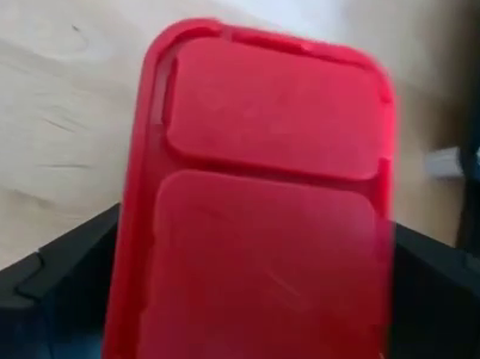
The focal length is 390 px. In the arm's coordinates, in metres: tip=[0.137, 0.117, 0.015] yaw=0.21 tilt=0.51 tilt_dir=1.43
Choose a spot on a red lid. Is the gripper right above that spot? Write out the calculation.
Red lid: pixel (248, 292)
Where the gripper would land: (242, 221)
Error right in the picture ~ -0.010 m
Error up in the picture ~ -0.010 m
Picture right, in the arm's axes = (cos(yaw), sin(yaw)) = (cos(0.21), sin(0.21)) = (0.978, 0.208)
Picture up, in the arm's axes = (-sin(yaw), cos(yaw)) = (-0.208, 0.978)
Move = error right * picture right + error up * picture up = -0.010 * (0.978, 0.208) + (-0.010) * (-0.208, 0.978) = (-0.008, -0.012) m
Target = tip + move = (0.137, 0.117) + (-0.008, -0.012) = (0.129, 0.105) m
Distance to move = sqrt((-0.008)**2 + (-0.012)**2) = 0.014 m
Lined up (within 0.02 m)? 0.014 < 0.02, so yes
